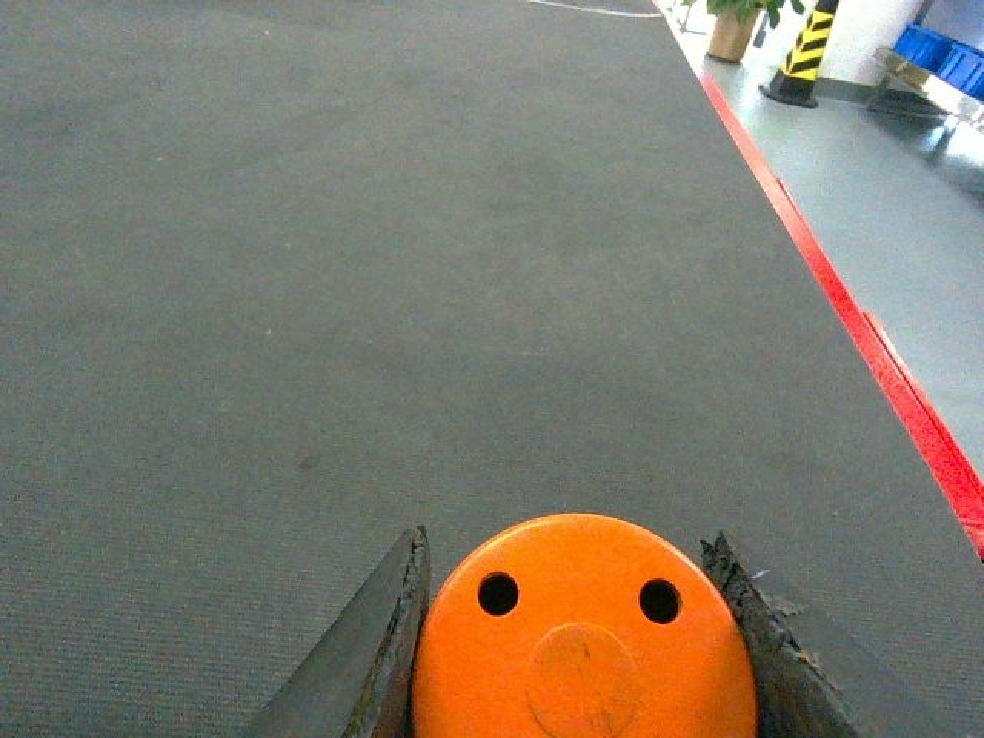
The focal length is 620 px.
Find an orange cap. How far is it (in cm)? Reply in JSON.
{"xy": [575, 626], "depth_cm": 8.0}
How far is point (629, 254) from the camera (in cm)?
54.0
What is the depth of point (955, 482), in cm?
39.2
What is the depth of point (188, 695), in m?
0.244
